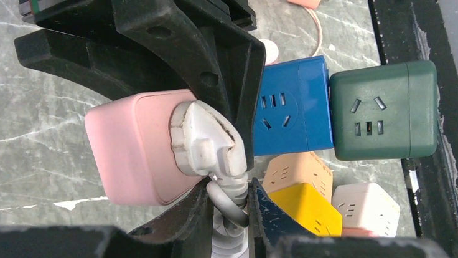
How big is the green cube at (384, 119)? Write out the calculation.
True size: about 5.4 cm
Edges: (382, 66), (387, 158)
Size in the image = sqrt((387 - 382)^2 + (158 - 66)^2) = 92 px
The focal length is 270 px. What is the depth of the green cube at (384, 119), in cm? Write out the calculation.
Distance = focal length * true size / size in the image = 270 * 5.4 / 92 = 15.8 cm
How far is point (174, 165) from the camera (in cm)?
11.1
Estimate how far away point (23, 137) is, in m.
0.293
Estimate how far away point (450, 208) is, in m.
0.367
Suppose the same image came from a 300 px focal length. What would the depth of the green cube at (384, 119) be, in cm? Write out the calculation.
Distance = focal length * true size / size in the image = 300 * 5.4 / 92 = 17.6 cm
